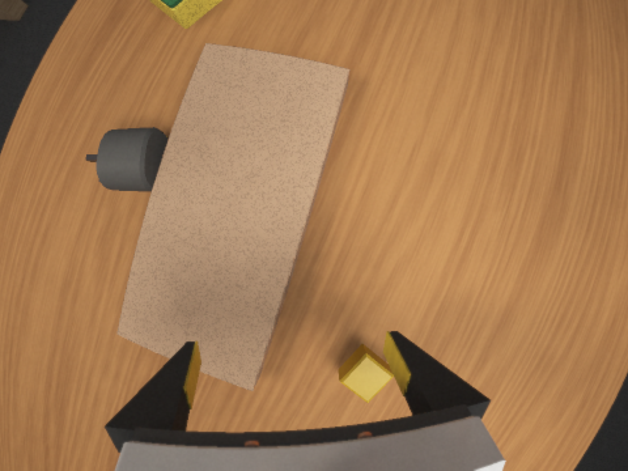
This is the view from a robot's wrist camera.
How far do you reckon the block at column 365, row 373 is from the spot at column 321, row 49? Roughly is fine.
Answer:
~22 centimetres
Work out how far the box at column 232, row 207 is from the camera's viewpoint. Roughly is fine.
Answer:
~20 centimetres
Would you say the block at column 365, row 373 is behind the spot at column 0, row 202, depth-wise, from the camera's view? (Y/N)
Answer:
N
Estimate the camera's range to the charger at column 130, row 158. Roughly is fine.
Answer:
~18 centimetres
Work out how far the spot at column 429, row 275 is from the camera's viewpoint. Roughly is fine.
Answer:
~22 centimetres
Depth reading at the spot at column 68, row 326? Roughly is fine.
Answer:
~22 centimetres
